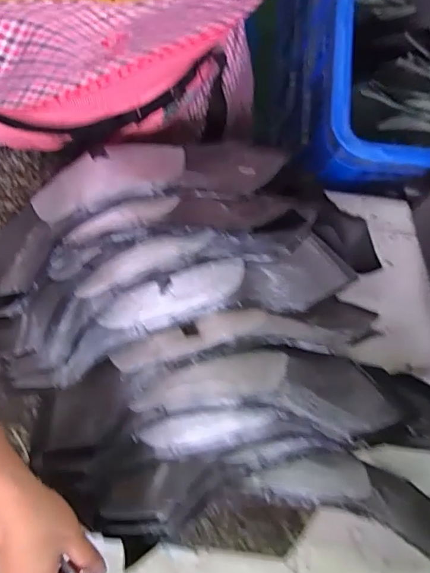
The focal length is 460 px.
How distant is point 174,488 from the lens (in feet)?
1.207

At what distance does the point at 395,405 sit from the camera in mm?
398

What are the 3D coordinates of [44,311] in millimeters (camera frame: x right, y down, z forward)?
(-161, 24, 407)

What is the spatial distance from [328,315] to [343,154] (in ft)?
0.598

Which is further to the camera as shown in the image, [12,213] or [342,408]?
[12,213]

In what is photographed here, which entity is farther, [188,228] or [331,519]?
[331,519]

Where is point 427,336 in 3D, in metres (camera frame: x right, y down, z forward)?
(0.208, 0.053, 0.506)

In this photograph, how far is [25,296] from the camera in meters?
0.402

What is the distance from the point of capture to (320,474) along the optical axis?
0.384 meters

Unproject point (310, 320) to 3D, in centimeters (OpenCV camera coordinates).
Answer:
(8.1, 3.3, 43.5)

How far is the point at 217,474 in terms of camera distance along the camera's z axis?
1.220 ft

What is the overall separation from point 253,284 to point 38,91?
240mm

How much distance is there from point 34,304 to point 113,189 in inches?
5.10

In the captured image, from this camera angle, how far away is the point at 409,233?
1.744 feet

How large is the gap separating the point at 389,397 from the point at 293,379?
0.080 meters

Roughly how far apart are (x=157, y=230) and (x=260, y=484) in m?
0.222

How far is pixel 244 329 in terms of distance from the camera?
39.6 cm

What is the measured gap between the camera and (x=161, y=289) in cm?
39.3

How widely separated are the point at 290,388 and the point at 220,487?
0.320 feet

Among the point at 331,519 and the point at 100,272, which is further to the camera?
the point at 331,519

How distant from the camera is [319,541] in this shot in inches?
17.44
